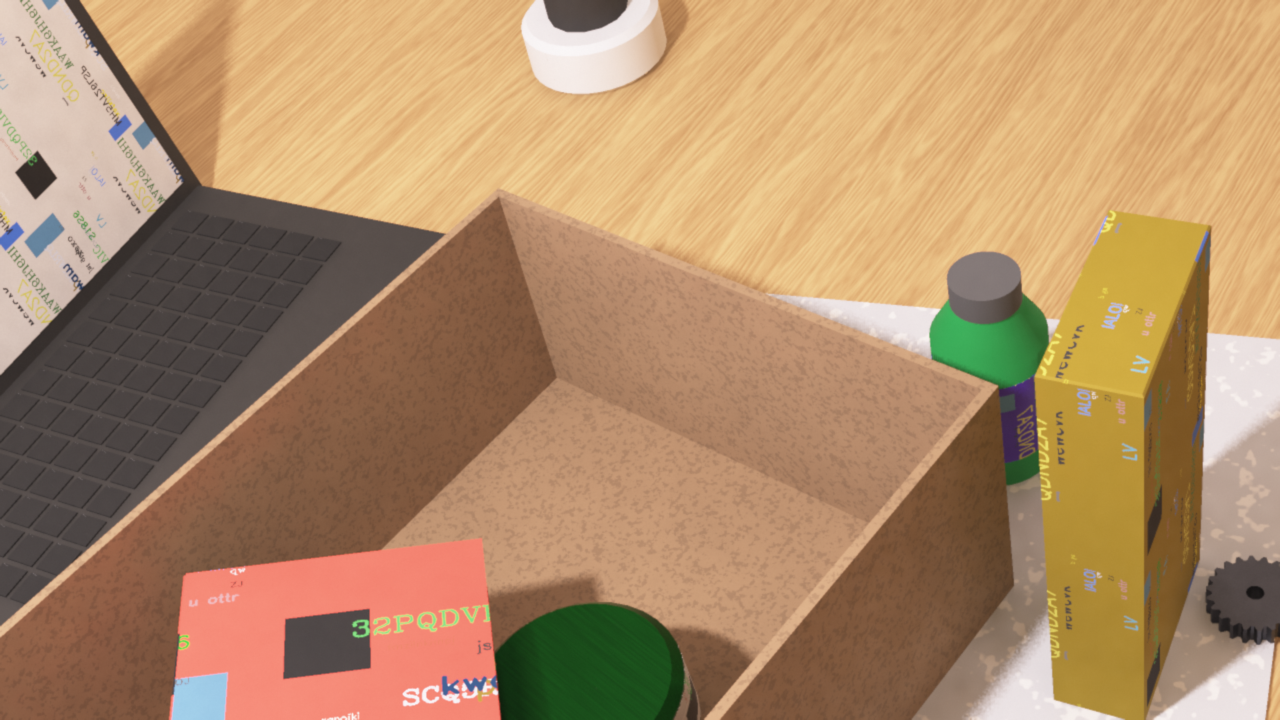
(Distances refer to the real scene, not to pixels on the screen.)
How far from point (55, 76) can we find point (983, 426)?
0.566 metres

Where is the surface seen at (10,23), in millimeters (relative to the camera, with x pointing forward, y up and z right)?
(945, 178, -332)

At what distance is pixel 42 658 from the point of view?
69.2 centimetres

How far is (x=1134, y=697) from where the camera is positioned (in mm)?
678

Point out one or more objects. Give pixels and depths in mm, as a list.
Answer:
- gear (1246, 599): 710 mm
- box (1124, 459): 587 mm

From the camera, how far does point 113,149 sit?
100.2 centimetres

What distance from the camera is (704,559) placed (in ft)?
2.577

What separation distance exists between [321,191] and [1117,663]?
22.22 inches

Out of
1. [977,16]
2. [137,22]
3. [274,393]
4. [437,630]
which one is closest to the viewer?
[437,630]

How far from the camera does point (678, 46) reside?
1.079m

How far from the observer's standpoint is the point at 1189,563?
0.714m

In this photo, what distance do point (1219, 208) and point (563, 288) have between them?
1.088 ft

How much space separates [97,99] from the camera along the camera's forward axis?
99.2 cm

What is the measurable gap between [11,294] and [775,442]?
432 mm

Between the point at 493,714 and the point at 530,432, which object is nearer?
the point at 493,714

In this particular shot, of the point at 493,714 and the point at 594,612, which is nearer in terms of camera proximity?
the point at 493,714

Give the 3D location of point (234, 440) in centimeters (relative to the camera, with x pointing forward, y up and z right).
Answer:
(73.1, -3.3, -16.6)

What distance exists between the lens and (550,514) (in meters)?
0.822
